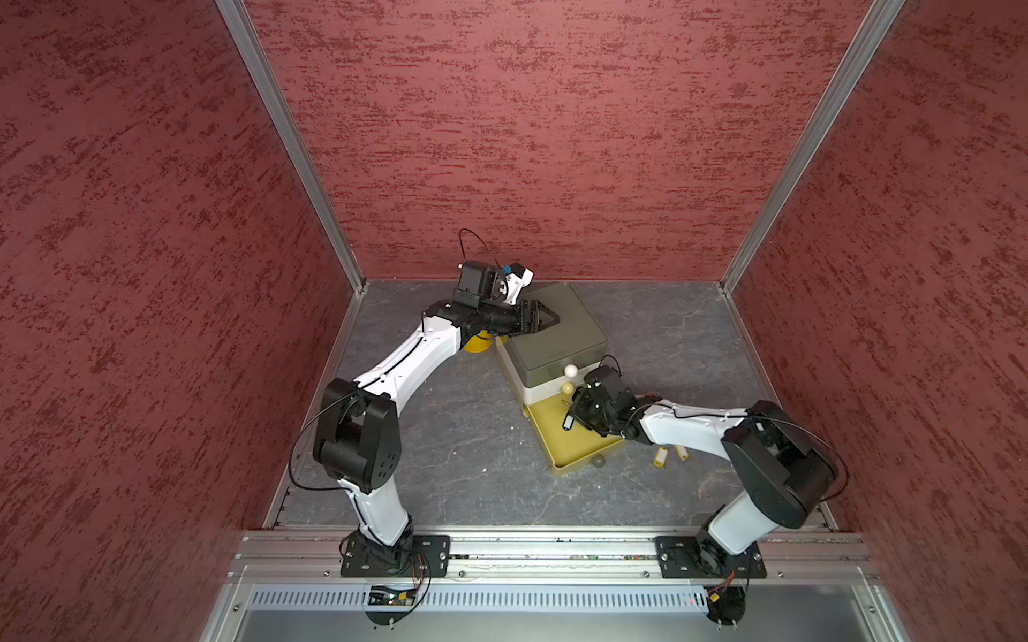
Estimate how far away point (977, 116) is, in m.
0.584
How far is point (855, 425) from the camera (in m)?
0.794
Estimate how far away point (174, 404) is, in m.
0.618
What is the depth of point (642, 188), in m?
1.007
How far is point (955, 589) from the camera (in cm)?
61.2
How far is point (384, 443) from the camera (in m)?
0.471
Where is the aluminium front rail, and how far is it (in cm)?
(257, 557), 76.7 cm
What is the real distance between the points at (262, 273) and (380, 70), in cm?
49.2
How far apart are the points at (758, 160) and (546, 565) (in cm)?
104.1
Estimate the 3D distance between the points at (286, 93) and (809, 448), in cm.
114.1
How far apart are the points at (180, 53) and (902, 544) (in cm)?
149.7
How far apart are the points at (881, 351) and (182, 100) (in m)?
1.312
